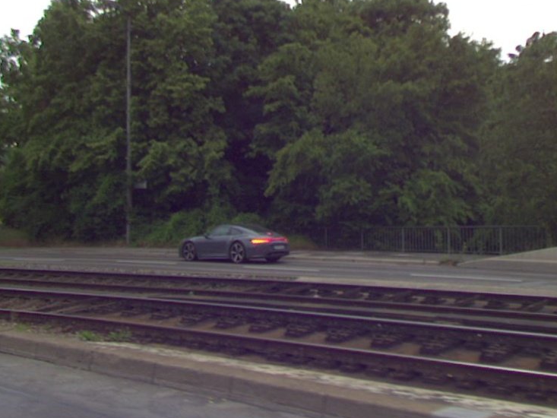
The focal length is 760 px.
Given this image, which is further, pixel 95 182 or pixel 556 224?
pixel 95 182

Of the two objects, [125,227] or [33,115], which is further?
[33,115]

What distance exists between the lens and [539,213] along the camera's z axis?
1046 inches

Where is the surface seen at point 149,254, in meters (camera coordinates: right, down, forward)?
(-5.45, 1.87, 32.26)

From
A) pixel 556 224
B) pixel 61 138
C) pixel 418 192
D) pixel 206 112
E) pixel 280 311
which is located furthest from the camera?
pixel 61 138

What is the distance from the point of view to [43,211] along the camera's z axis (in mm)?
41610

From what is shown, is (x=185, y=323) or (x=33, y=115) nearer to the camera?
(x=185, y=323)

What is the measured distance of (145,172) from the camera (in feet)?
113

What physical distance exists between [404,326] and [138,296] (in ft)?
22.4

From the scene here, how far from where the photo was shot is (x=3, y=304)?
14.2 meters

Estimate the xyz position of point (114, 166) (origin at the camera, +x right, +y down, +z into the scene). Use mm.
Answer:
(-7814, -1992, 36451)

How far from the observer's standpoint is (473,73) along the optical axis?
33552 mm

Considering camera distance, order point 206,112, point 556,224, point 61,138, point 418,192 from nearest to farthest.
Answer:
1. point 556,224
2. point 418,192
3. point 206,112
4. point 61,138

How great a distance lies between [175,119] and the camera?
123 feet

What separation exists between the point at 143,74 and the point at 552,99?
828 inches

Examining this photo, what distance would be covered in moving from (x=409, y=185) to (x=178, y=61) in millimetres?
12317

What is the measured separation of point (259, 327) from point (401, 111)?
24.1m

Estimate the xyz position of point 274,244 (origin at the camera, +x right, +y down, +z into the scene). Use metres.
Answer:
(-0.11, 1.11, 24.36)

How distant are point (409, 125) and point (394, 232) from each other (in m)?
4.79

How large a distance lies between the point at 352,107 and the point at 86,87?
572 inches

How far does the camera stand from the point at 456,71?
35.5 meters

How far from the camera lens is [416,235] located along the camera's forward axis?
2979cm

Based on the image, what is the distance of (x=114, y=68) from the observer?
124 ft
